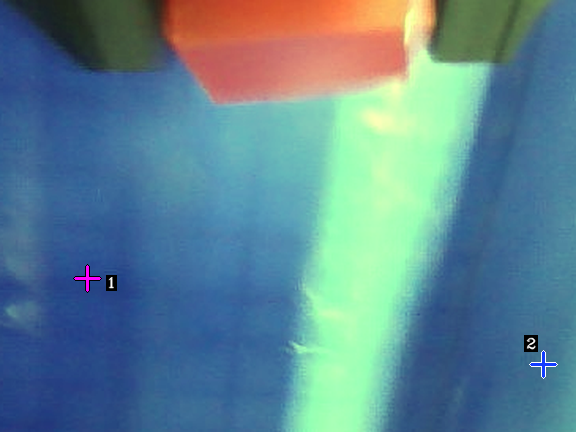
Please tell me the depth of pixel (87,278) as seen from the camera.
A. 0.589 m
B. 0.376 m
B
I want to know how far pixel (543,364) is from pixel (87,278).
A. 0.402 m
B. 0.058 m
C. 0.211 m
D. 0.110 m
C
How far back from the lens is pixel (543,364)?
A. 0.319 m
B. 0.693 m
A
